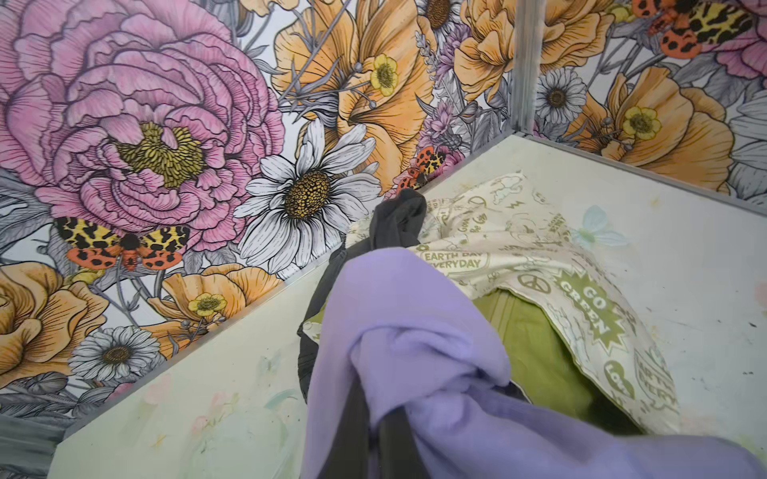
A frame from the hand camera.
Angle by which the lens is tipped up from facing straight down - 46 deg
